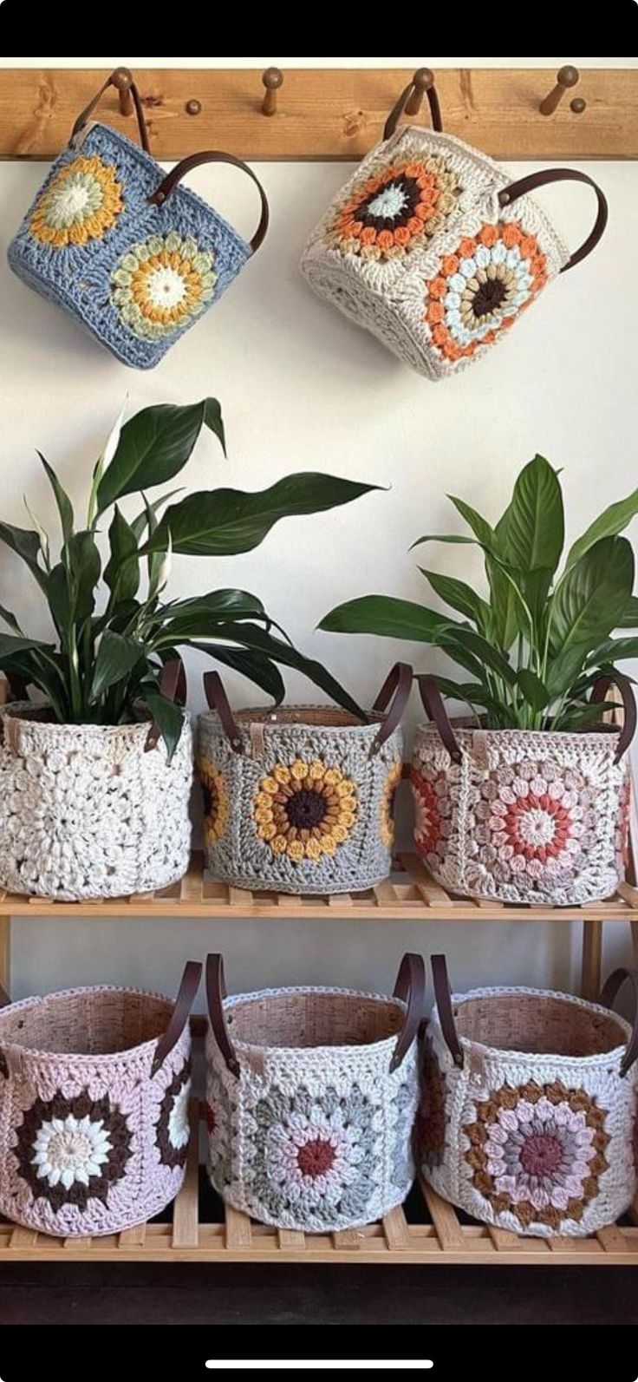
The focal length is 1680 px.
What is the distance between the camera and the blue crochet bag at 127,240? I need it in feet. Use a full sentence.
From the lens, the blue crochet bag at 127,240 is about 5.4 ft away.
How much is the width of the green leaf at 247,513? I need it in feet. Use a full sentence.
The true width of the green leaf at 247,513 is 0.2 ft.
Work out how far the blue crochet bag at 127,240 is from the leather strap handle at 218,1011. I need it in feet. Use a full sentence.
The vector from the blue crochet bag at 127,240 to the leather strap handle at 218,1011 has a length of 2.5 ft.
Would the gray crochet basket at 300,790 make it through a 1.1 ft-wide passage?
Yes.
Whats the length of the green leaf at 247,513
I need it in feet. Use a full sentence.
The actual length of the green leaf at 247,513 is close to 0.8 ft.
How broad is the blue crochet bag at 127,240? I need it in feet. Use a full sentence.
The breadth of the blue crochet bag at 127,240 is about 0.7 ft.
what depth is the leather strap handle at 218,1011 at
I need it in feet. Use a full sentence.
The range from the camera to the leather strap handle at 218,1011 is 5.4 ft.
